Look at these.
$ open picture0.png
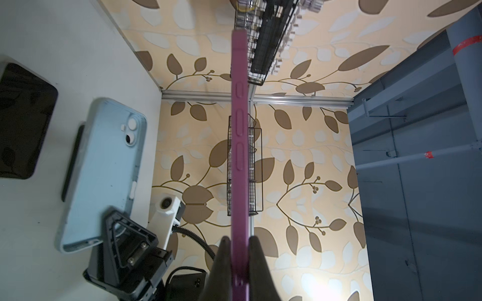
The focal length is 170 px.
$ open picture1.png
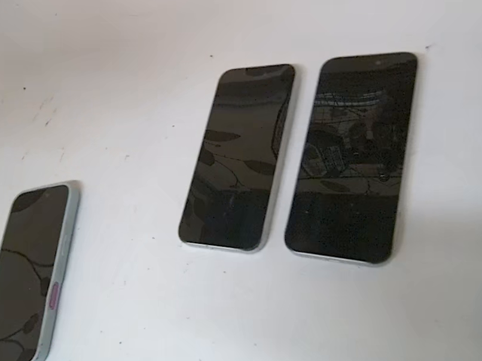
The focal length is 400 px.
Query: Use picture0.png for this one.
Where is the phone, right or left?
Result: left
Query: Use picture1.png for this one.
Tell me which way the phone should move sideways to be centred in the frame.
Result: left
